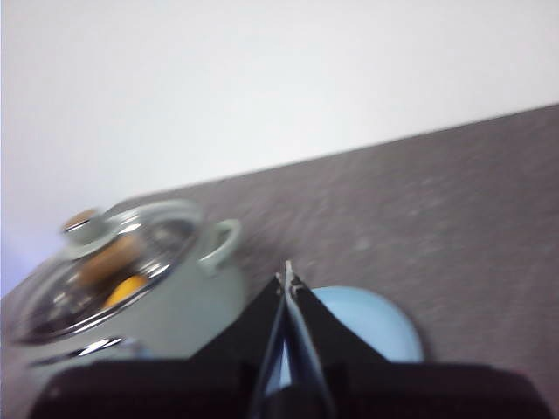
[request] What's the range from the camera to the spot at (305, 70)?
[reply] 76 cm
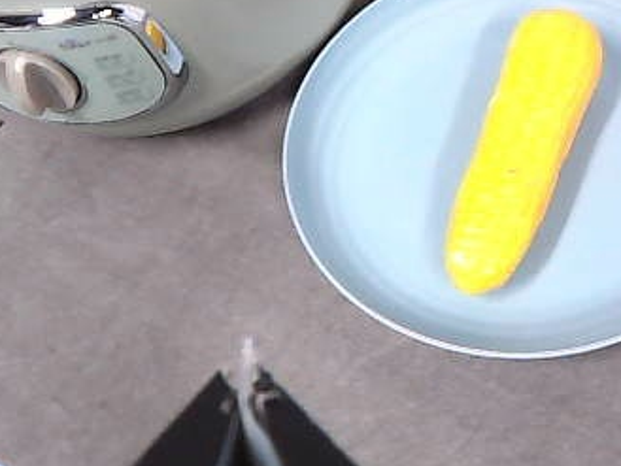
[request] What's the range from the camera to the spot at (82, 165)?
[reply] 45 cm
